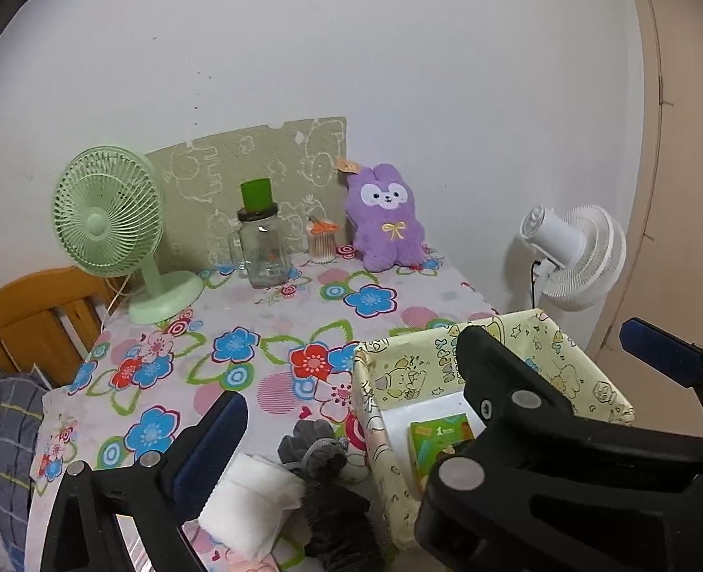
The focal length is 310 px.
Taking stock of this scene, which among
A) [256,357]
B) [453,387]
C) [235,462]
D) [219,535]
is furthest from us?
[256,357]

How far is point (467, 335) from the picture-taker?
9.9 cm

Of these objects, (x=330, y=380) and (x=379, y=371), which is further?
(x=330, y=380)

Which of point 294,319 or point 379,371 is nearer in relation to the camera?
point 379,371

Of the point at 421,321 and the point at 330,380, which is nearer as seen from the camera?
the point at 330,380

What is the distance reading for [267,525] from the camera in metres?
0.178

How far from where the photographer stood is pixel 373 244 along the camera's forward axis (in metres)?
0.554

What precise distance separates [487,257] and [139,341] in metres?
0.841

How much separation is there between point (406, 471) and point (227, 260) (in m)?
0.576

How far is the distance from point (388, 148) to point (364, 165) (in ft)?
0.213

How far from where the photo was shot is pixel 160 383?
1.151ft

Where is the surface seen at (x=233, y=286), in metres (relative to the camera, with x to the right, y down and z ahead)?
(-0.226, -0.002, 0.566)

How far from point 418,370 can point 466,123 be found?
601mm

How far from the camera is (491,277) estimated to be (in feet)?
2.742

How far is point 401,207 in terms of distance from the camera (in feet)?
1.842

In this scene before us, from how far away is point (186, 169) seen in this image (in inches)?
21.24

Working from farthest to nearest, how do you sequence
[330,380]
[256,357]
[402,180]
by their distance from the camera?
[402,180] → [256,357] → [330,380]

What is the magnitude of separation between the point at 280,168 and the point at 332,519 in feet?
1.948

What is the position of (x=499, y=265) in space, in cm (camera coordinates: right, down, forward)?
(42.6, -6.3, 82.2)

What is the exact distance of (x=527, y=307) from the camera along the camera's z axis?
0.934 m

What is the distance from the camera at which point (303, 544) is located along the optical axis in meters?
0.183

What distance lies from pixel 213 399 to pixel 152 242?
267mm

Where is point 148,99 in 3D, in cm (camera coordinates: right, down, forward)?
(-41.7, -38.2, 44.3)
